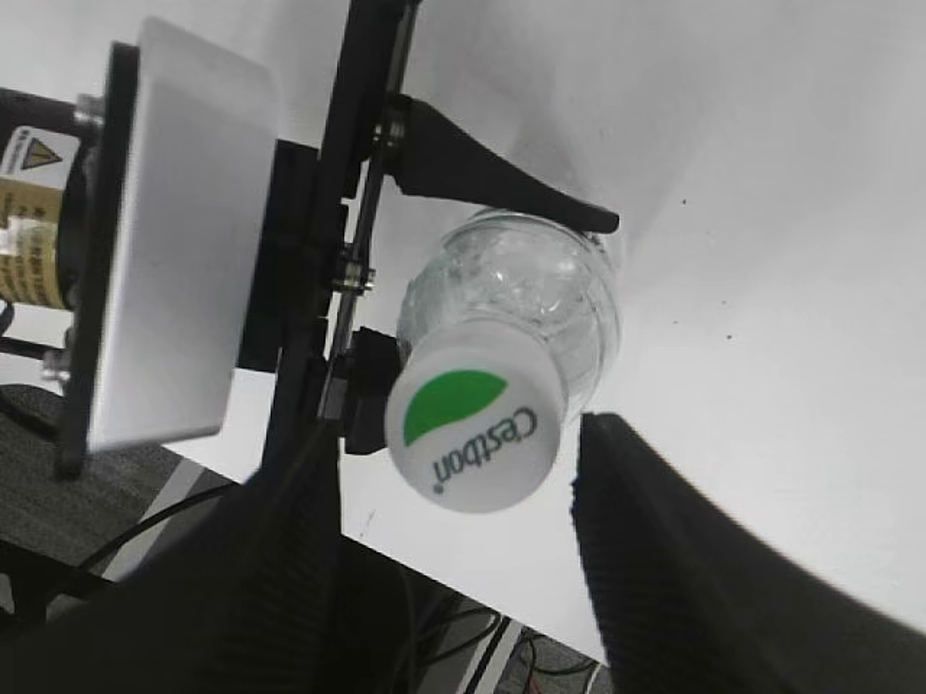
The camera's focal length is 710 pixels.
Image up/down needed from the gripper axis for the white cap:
up
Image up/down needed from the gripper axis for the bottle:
up
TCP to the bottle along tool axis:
0.015 meters
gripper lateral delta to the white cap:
0.003 meters right
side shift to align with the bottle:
0.009 meters right
